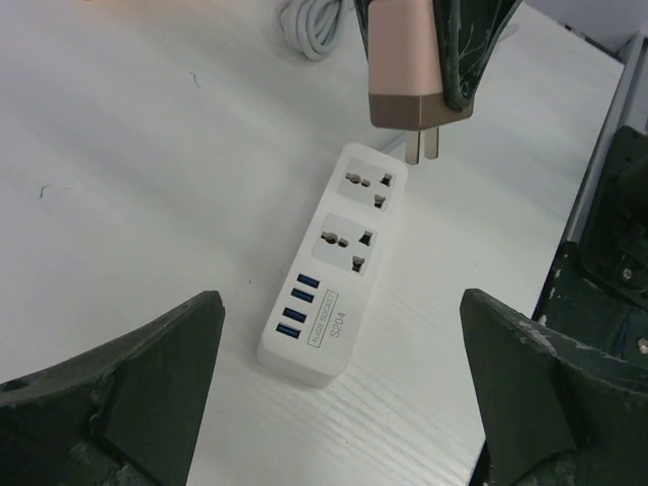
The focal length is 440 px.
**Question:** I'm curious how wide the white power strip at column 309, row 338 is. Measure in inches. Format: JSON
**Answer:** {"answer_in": 1.9}

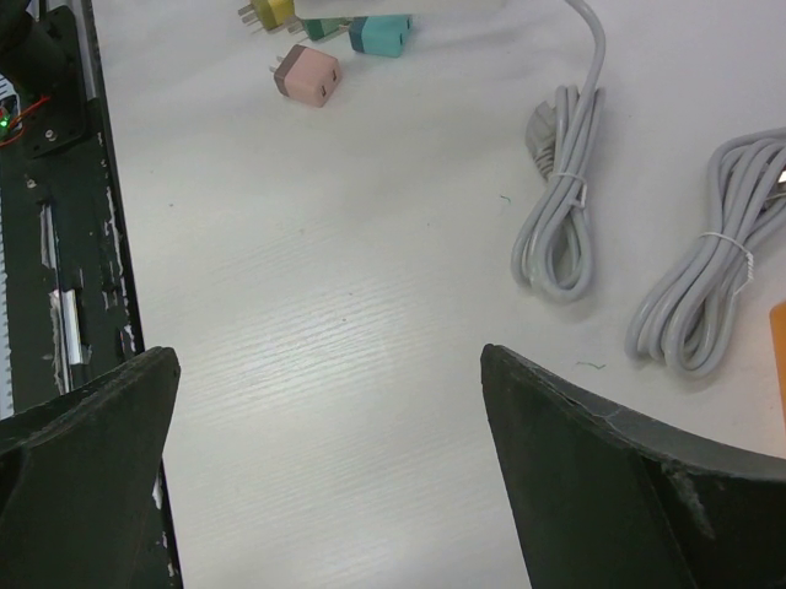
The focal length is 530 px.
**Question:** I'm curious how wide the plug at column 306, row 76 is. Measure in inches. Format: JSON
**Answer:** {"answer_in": 2.0}

